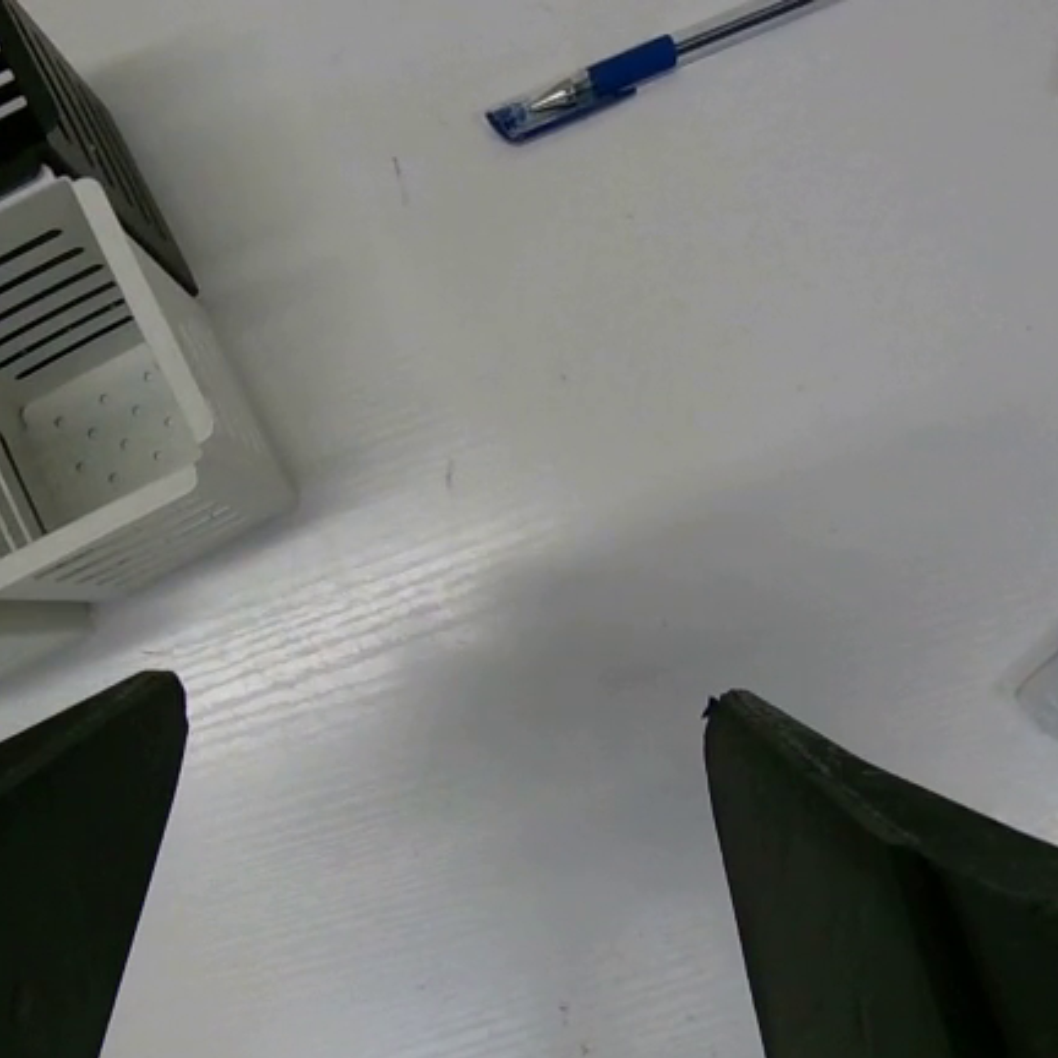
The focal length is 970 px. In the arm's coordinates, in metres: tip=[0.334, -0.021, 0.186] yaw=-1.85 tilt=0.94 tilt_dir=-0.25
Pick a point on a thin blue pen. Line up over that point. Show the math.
Thin blue pen: at (606, 84)
Where the gripper would land: (481, 674)
Error right in the image: about 0.040 m
Error up in the image: about 0.195 m
Image right, in the arm's axes = (cos(yaw), sin(yaw)) = (cos(-1.85), sin(-1.85)) = (-0.276, -0.961)
Image up, in the arm's axes = (-sin(yaw), cos(yaw)) = (0.961, -0.276)
Move = error right * image right + error up * image up = 0.040 * (-0.276, -0.961) + 0.195 * (0.961, -0.276) = (0.176, -0.092) m
Target = tip + move = (0.334, -0.021) + (0.176, -0.092) = (0.510, -0.113) m
Distance to move = sqrt(0.176^2 + (-0.092)^2) = 0.199 m
Already lined up (within 0.02 m)? 0.199 >= 0.02, so no
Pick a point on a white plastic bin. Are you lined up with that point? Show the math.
White plastic bin: at (23, 405)
Where the gripper would land: (481, 674)
Error right in the image: about -0.157 m
Error up in the image: about 0.089 m
Image right, in the arm's axes = (cos(yaw), sin(yaw)) = (cos(-1.85), sin(-1.85)) = (-0.276, -0.961)
Image up, in the arm's axes = (-sin(yaw), cos(yaw)) = (0.961, -0.276)
Move = error right * image right + error up * image up = -0.157 * (-0.276, -0.961) + 0.089 * (0.961, -0.276) = (0.129, 0.126) m
Target = tip + move = (0.334, -0.021) + (0.129, 0.126) = (0.463, 0.105) m
Distance to move = sqrt(0.129^2 + 0.126^2) = 0.180 m
Lined up (within 0.02 m)? 0.180 >= 0.02, so no
